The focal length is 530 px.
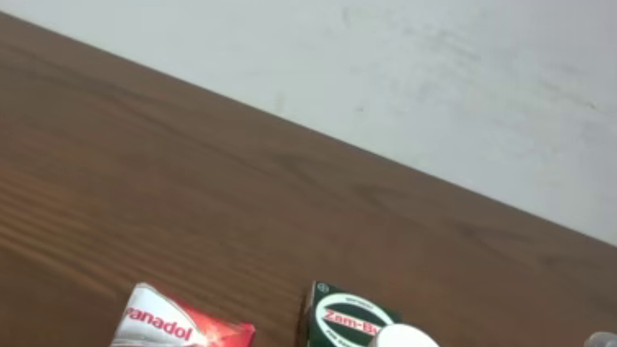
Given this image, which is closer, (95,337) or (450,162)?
(95,337)

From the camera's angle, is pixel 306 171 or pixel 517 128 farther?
pixel 517 128

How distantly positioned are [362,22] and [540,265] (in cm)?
31.2

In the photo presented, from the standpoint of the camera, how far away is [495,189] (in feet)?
2.119

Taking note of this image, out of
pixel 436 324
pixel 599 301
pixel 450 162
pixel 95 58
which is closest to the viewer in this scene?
pixel 436 324

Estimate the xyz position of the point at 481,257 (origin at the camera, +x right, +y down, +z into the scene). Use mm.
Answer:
(165, 81, 517)

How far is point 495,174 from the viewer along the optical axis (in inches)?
25.10

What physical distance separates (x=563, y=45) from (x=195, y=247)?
0.434 meters

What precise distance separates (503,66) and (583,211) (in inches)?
8.20

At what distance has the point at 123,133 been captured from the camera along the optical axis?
47.8 centimetres

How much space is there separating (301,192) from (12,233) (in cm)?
25.3

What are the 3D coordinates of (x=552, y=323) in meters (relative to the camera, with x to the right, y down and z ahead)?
(0.209, 0.129, 0.463)

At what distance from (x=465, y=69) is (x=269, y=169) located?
0.245 meters

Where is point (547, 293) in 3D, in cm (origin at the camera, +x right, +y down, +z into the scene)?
(22.3, 11.3, 50.5)

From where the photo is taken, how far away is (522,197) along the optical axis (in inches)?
25.44

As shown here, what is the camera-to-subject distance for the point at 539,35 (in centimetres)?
56.7

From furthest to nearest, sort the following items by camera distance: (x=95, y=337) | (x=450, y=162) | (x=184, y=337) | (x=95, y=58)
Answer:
(x=450, y=162)
(x=95, y=58)
(x=95, y=337)
(x=184, y=337)

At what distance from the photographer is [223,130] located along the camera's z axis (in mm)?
555

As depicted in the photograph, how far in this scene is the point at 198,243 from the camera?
15.18 inches

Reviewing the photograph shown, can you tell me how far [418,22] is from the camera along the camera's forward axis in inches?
22.60

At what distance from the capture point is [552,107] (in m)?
0.597

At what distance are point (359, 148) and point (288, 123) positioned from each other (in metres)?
0.089

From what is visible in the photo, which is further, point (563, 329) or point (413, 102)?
point (413, 102)
